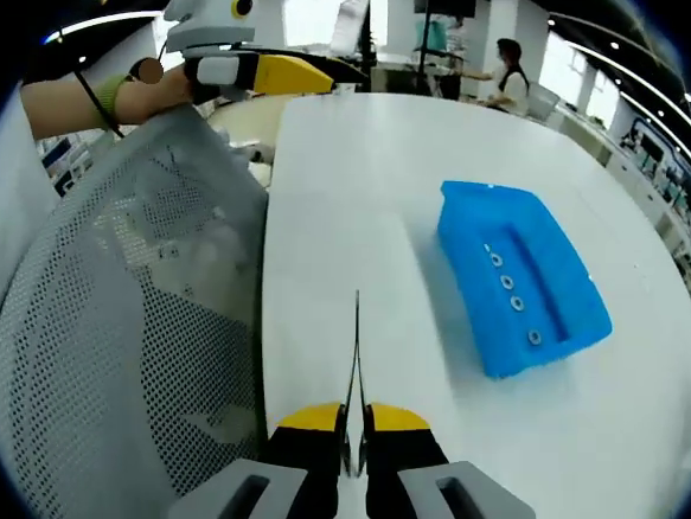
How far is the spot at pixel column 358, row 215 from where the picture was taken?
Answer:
25.4 centimeters
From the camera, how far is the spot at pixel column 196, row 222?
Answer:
17.5 centimeters
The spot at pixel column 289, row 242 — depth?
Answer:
23.1 centimeters
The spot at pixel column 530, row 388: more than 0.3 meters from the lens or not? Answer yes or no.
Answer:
No
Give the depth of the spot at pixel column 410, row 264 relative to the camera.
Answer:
21.3 centimeters
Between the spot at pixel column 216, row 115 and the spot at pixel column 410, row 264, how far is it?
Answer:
407.9 centimeters
